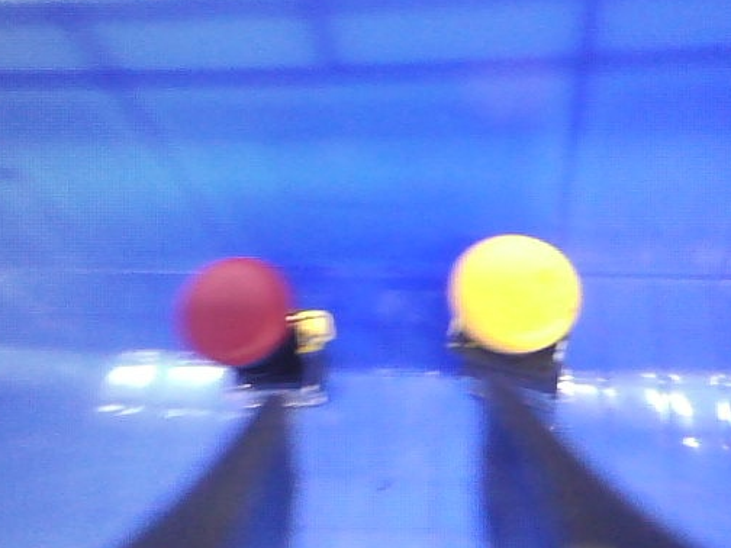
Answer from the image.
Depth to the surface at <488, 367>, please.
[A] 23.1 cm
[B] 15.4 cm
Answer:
[A]
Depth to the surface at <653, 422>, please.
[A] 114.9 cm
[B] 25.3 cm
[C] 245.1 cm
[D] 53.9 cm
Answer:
[B]
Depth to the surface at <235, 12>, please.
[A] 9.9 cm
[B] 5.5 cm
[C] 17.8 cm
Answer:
[C]
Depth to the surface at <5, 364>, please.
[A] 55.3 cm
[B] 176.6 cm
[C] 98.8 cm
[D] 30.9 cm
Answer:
[D]
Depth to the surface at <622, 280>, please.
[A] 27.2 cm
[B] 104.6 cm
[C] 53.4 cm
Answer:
[A]
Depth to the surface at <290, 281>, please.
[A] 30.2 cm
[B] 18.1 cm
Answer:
[A]
